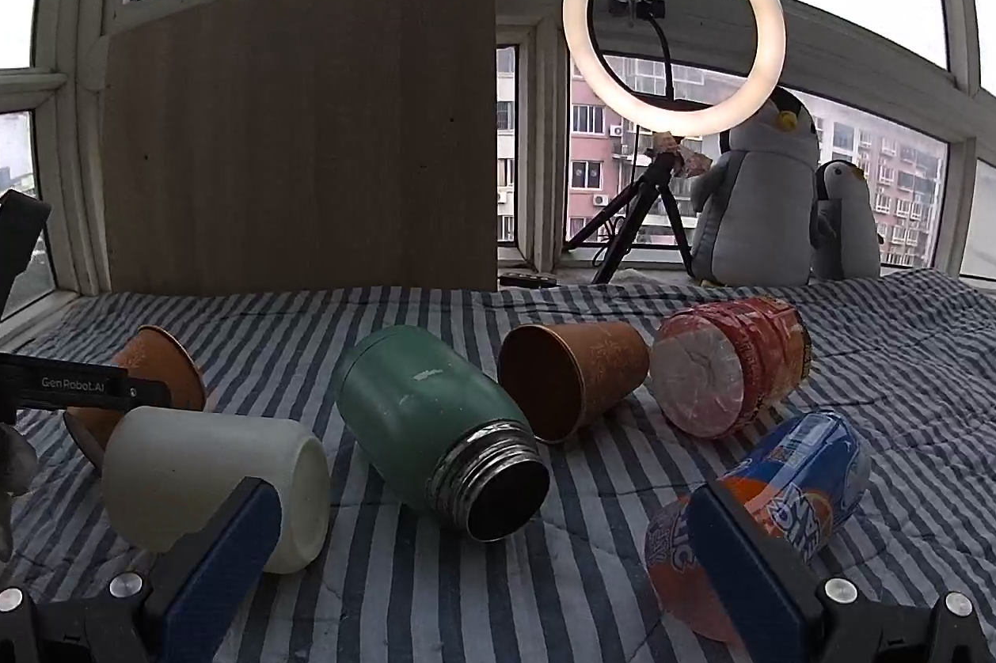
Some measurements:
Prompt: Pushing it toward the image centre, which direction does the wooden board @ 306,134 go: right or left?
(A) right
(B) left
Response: A

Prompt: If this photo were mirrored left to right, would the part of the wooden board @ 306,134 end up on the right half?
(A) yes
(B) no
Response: A

